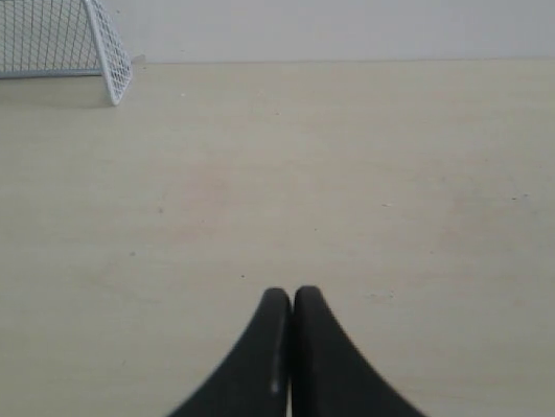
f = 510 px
Guess how far the spot at (273, 362) is from the lens. Measure in centimeters. No need to be exact. Just the number.
Answer: 8
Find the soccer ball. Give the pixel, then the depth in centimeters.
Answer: can't see any soccer ball
